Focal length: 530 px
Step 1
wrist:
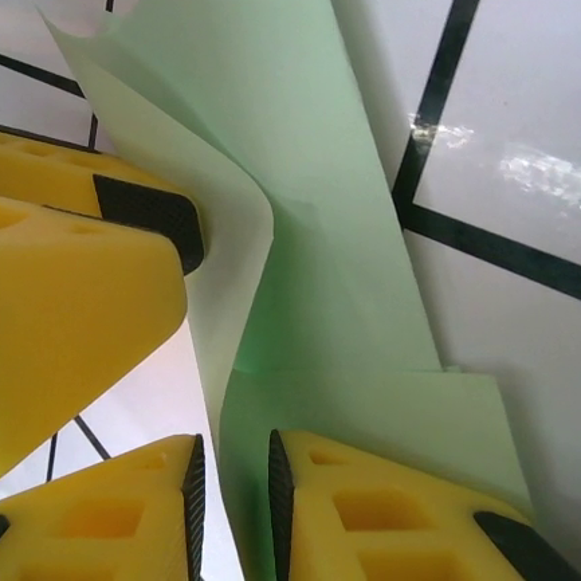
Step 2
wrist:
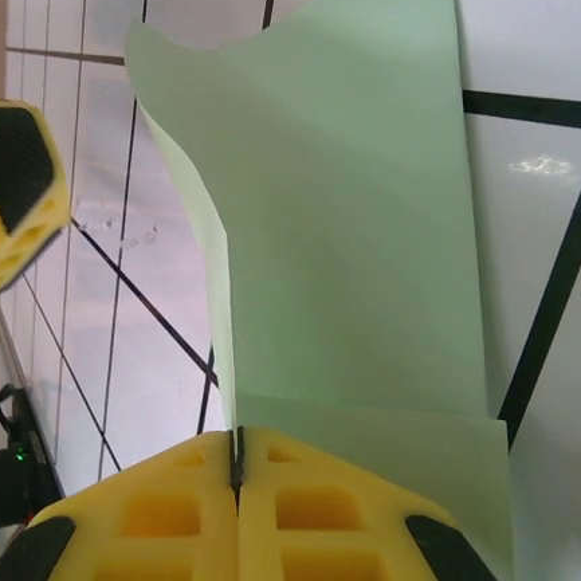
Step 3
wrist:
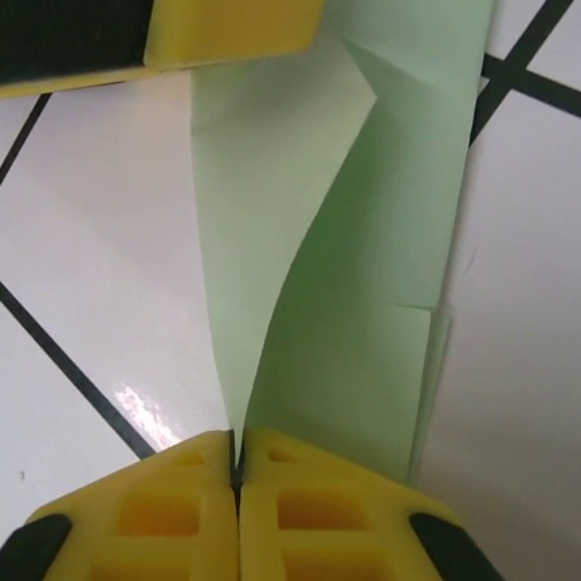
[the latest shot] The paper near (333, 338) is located 28 mm from the end effector's fingertips.
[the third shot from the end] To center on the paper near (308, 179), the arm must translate right.
